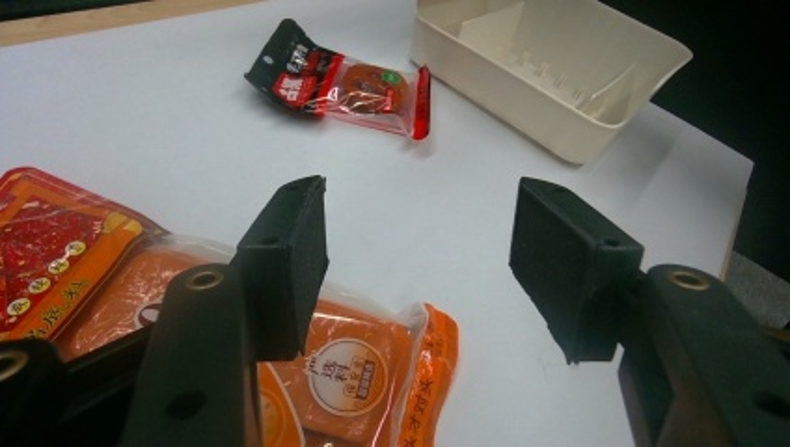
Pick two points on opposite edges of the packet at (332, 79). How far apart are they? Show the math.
Real size ~ 15.0 cm
Opposite edges: (262, 54), (428, 114)
Apparent size = sqrt((428 - 262)**2 + (114 - 54)**2) = 177 px
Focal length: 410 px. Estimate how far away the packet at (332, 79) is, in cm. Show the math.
Distance = focal length * real size / apparent size = 410 * 15.0 / 177 = 34.7 cm
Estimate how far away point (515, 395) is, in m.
0.221
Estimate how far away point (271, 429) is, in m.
0.163
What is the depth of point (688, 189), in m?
0.395
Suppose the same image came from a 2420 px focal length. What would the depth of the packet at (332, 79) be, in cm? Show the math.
Distance = focal length * real size / apparent size = 2420 * 15.0 / 177 = 205.1 cm
